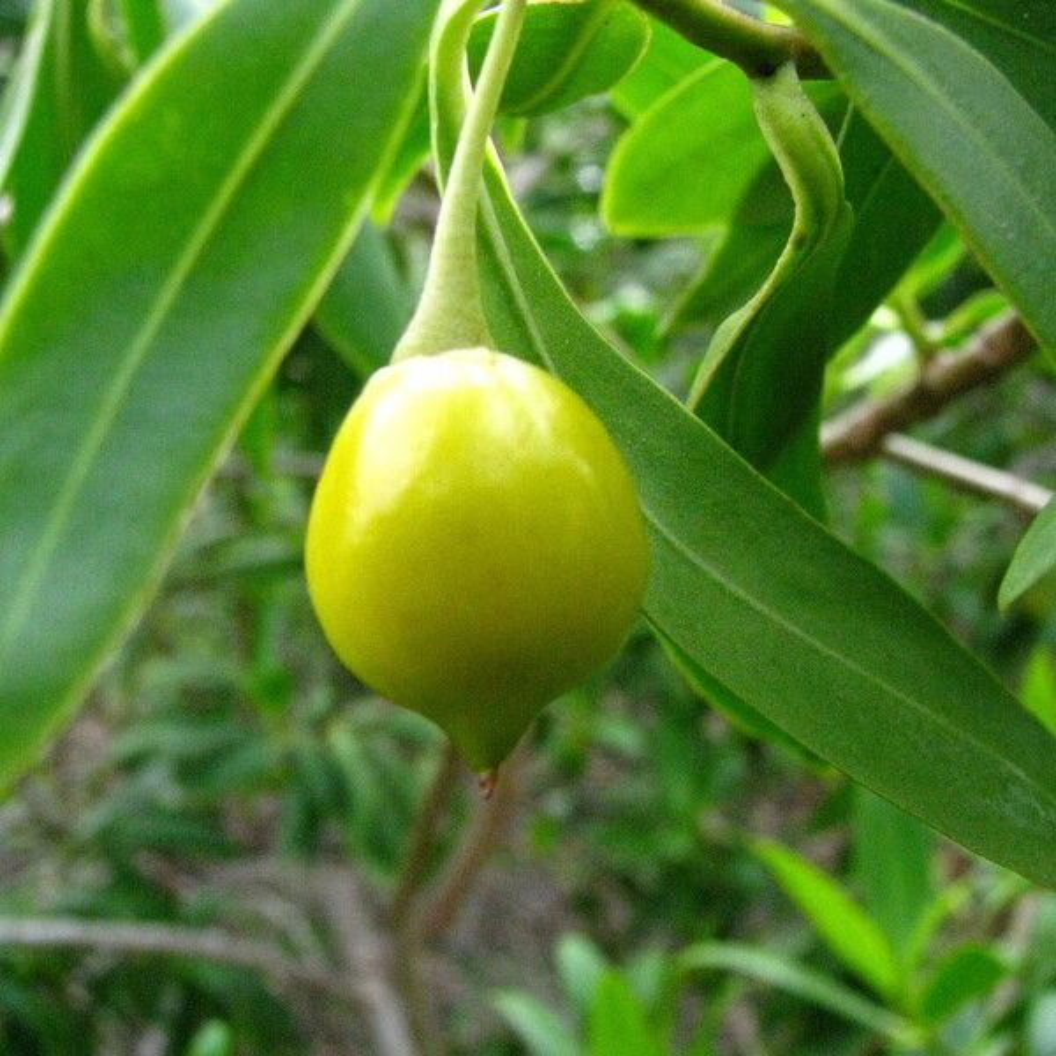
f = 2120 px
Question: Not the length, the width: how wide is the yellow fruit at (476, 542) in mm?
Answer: 23

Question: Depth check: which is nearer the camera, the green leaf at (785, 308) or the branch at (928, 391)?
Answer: green leaf

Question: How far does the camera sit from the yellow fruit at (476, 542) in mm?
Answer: 115

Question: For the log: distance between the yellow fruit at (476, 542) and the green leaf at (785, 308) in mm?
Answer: 41

